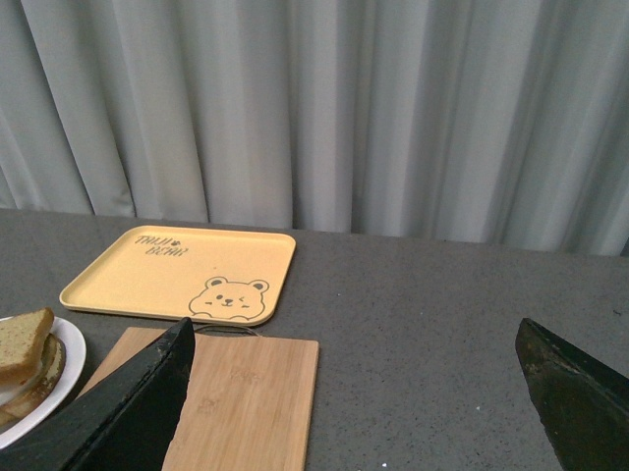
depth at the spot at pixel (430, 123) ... 63 cm
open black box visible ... no
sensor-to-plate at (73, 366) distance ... 42 cm
